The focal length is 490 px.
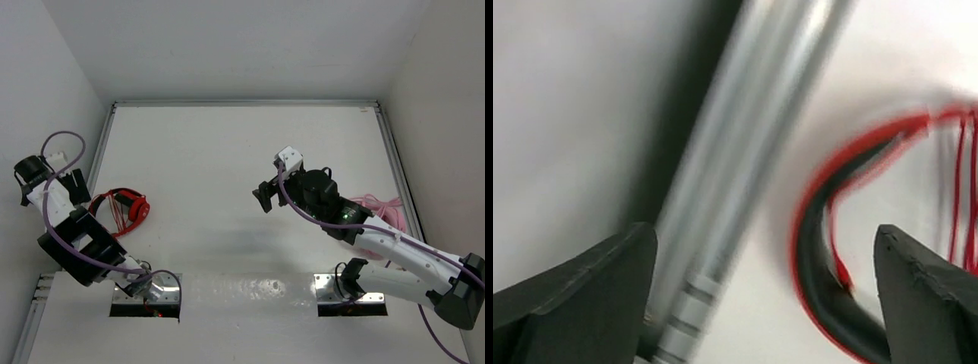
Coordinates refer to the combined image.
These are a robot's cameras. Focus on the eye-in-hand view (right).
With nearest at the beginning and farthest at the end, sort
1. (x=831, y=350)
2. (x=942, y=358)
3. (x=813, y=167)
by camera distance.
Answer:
(x=942, y=358), (x=813, y=167), (x=831, y=350)

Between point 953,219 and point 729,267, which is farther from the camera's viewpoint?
point 729,267

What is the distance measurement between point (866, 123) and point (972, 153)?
65 millimetres

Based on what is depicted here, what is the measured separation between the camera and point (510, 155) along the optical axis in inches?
13.70

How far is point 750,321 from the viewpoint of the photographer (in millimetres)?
351

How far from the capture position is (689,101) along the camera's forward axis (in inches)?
14.35

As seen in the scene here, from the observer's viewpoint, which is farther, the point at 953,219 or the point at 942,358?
the point at 953,219

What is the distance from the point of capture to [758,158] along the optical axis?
0.329m

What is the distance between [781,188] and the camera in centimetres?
32.3

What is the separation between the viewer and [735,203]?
13.45 inches

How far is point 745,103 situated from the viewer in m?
0.333

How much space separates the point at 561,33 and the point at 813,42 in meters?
0.161

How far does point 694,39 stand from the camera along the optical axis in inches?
13.44

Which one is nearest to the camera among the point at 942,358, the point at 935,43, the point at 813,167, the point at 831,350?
the point at 942,358

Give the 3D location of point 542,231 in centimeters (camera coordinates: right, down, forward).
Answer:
(-13.7, 3.4, 36.2)

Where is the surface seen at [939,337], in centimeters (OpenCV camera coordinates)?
(3.6, 2.8, 8.5)

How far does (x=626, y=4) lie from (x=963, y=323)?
0.963 ft

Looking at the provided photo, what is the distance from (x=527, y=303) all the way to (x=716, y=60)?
0.291m

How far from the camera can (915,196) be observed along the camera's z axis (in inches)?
11.92

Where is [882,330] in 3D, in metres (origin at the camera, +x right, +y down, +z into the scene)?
(0.086, 0.087, 0.284)

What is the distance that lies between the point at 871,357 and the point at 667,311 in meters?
0.166

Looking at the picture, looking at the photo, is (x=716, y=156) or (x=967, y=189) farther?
(x=716, y=156)

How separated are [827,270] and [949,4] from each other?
17.1cm
